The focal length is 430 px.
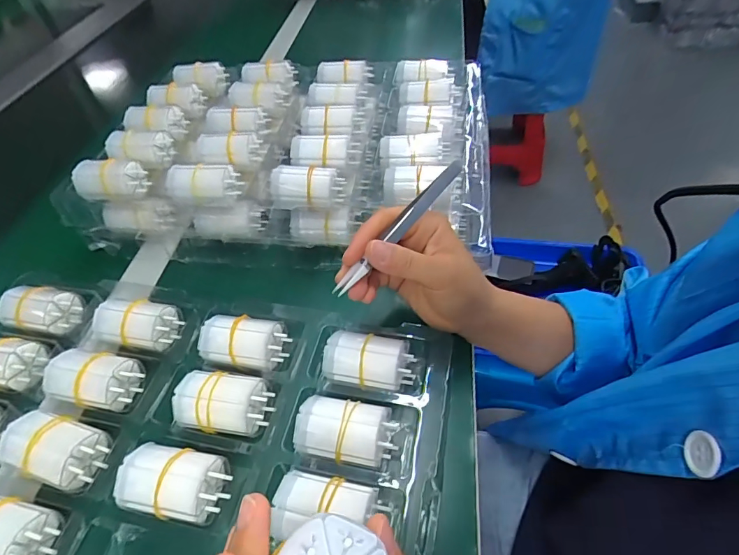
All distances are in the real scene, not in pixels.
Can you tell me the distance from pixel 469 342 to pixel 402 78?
321mm

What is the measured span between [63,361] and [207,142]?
0.230 m

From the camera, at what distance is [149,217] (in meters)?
0.429

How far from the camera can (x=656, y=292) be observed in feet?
1.047

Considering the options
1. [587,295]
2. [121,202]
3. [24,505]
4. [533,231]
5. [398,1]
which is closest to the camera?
[24,505]

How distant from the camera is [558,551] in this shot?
313 mm

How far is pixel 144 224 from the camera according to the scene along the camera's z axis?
430 millimetres

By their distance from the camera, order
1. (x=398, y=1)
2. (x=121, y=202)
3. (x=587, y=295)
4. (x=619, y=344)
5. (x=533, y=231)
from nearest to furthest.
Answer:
(x=619, y=344)
(x=587, y=295)
(x=121, y=202)
(x=398, y=1)
(x=533, y=231)

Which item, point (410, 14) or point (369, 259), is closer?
point (369, 259)

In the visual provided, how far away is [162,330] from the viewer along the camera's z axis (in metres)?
0.341

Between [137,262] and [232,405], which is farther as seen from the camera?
[137,262]

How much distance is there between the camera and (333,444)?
0.895ft

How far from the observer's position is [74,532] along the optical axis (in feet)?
0.894

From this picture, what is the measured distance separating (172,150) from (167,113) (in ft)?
0.150

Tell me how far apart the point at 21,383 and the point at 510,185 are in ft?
5.013

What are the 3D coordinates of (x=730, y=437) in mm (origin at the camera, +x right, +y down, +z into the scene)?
(154, 68, 184)

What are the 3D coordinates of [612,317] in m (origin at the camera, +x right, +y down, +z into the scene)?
(0.192, 0.032, 0.341)

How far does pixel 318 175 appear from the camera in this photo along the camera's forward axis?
0.376m

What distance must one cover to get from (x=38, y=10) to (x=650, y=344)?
1624mm

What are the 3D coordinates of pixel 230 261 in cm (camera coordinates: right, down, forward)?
(-13.2, -1.6, 41.1)

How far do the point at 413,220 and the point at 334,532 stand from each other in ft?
0.653

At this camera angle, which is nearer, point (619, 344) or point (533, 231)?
point (619, 344)

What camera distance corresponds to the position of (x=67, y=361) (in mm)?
322
